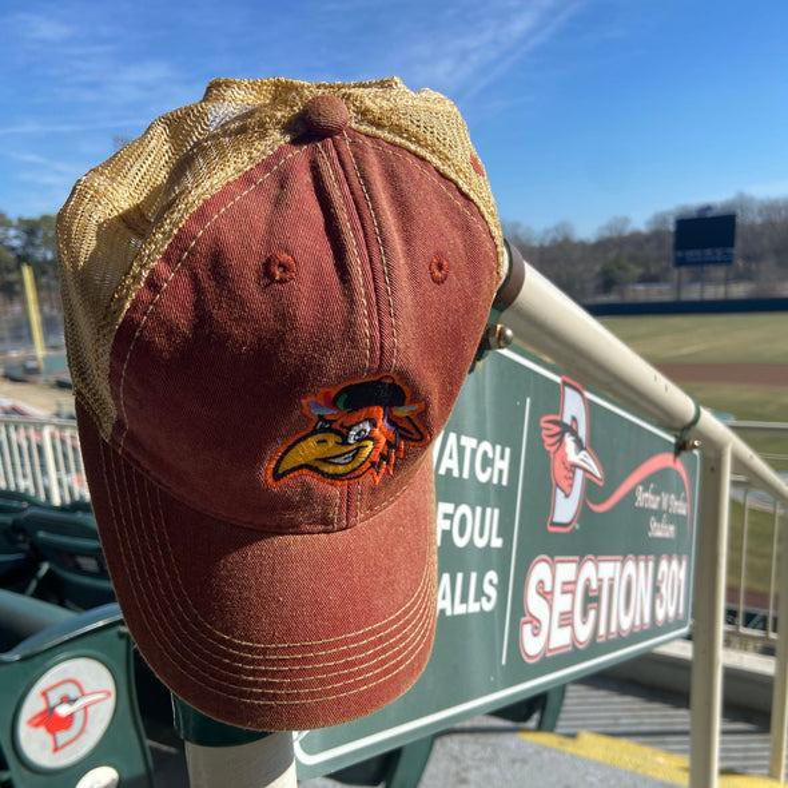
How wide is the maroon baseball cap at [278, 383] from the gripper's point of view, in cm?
roughly 15.2 cm

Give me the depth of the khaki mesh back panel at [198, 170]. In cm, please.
42.1 cm, roughly.

